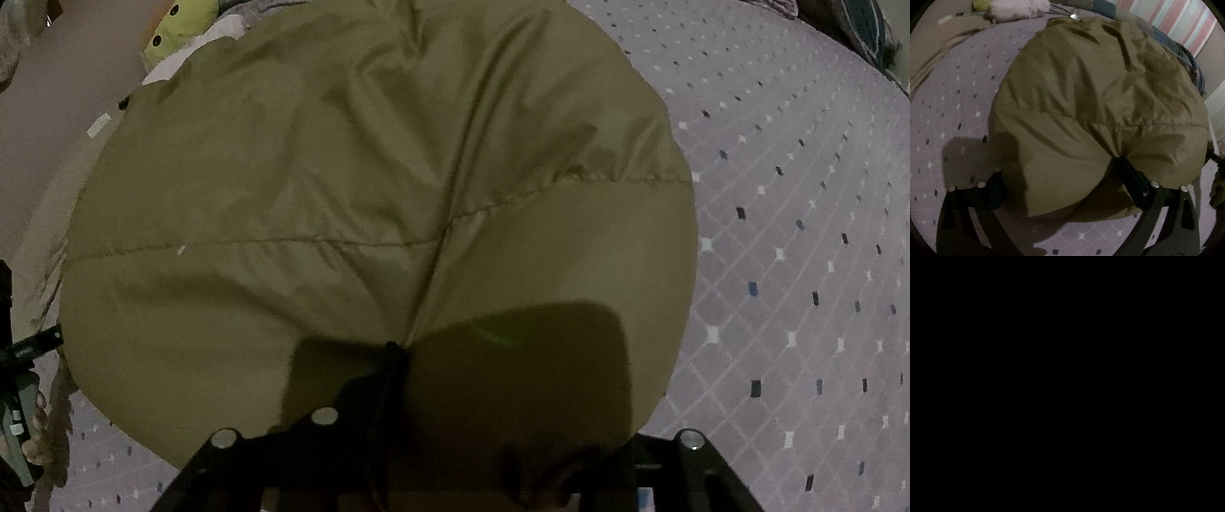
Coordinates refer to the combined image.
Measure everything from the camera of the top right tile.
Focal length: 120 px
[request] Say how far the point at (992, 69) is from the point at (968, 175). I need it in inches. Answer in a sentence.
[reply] The actual distance between the point at (992, 69) and the point at (968, 175) is close to 6.7 in.
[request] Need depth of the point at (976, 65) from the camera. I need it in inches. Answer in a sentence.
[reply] The point at (976, 65) lies at roughly 6.4 in from the camera.
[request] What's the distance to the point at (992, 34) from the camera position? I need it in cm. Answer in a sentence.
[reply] Looking through the camera, the point at (992, 34) is about 22.6 cm away.
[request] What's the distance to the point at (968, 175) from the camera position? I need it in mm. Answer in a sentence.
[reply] The distance from the camera to the point at (968, 175) is 88 mm.
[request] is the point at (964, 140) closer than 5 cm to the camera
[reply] No
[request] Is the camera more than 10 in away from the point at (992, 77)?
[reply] No
